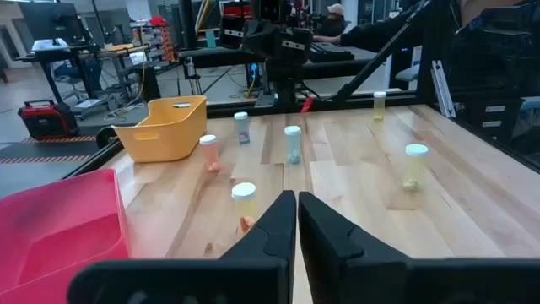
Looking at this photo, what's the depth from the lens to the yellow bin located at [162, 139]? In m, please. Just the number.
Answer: 0.471
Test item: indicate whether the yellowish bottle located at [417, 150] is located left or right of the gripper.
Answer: right
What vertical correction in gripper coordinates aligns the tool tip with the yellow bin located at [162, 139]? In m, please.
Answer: 0.081 down
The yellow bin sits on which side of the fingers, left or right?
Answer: left
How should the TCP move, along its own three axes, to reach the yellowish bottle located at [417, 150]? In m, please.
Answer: 0.179 to the right; 0.061 down; 0.241 forward
